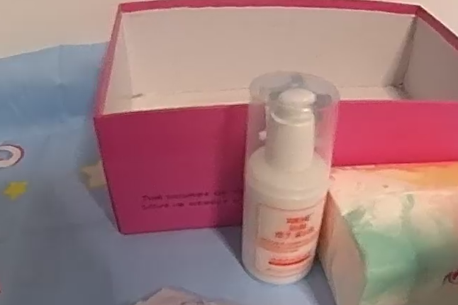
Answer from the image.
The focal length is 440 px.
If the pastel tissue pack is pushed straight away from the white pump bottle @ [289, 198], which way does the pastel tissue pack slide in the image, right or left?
right

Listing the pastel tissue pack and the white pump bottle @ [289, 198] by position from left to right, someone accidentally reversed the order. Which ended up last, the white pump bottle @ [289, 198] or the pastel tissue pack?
the white pump bottle

